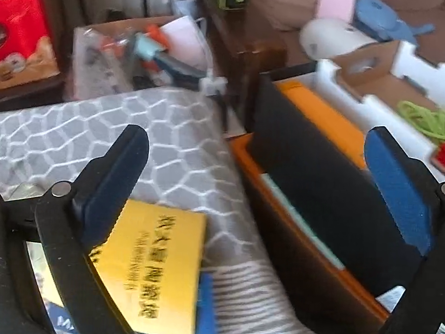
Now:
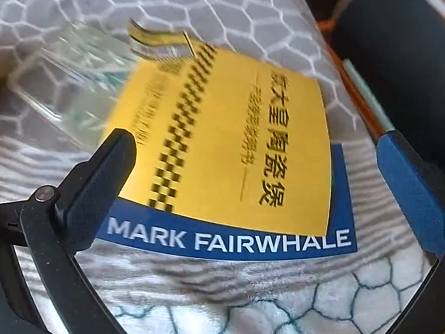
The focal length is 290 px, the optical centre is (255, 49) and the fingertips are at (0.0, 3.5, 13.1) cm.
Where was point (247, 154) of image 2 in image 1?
[130, 283]
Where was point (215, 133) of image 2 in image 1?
[110, 268]
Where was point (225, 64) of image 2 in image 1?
[126, 212]
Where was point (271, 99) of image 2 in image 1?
[154, 241]
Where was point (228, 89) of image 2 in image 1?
[124, 234]
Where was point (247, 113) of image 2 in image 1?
[133, 253]
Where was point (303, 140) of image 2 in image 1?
[176, 272]
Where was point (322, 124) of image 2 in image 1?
[195, 258]
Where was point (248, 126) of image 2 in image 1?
[133, 263]
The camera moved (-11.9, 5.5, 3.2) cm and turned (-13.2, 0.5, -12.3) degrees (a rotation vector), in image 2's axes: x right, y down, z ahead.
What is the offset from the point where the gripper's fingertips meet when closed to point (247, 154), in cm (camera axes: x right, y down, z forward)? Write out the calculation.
Same point in image 1: (130, 283)
Lens distortion: too large to triangulate
Depth: about 14.6 cm
Right of the camera: about -0.4 cm
Down from the camera: about 5.5 cm
Offset = (right, down, depth) - fingertips = (-0.4, 5.5, 14.6) - (0.0, 3.5, 13.1) = (-0.4, 2.0, 1.5) cm
Between the fingers? no
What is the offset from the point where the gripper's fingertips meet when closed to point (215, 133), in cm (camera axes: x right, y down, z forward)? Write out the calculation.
Same point in image 1: (110, 268)
Lens distortion: too large to triangulate
Depth: about 15.0 cm
Right of the camera: about -2.2 cm
Down from the camera: about 4.5 cm
Offset = (right, down, depth) - fingertips = (-2.2, 4.5, 15.0) - (0.0, 3.5, 13.1) = (-2.2, 1.0, 1.9) cm
Between the fingers? no
